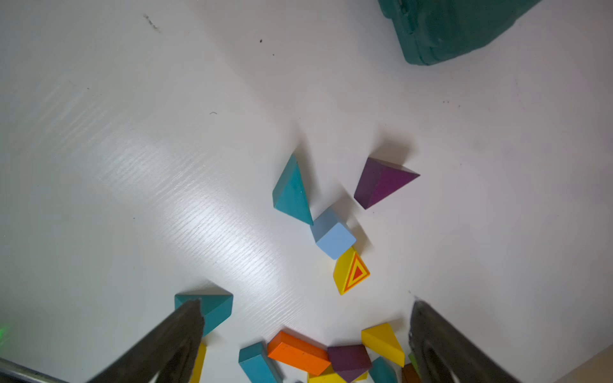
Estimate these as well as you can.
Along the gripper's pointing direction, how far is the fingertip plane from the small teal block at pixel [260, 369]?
8.3 cm.

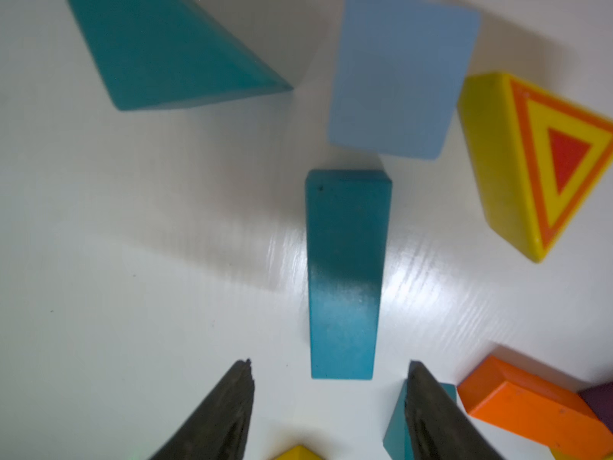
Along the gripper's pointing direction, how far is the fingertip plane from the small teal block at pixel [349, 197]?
1.9 cm.

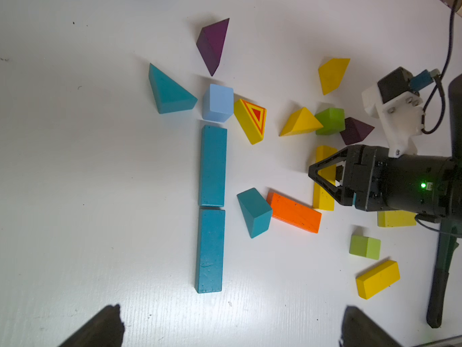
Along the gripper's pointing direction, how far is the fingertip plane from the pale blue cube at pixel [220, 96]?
21.3 cm.

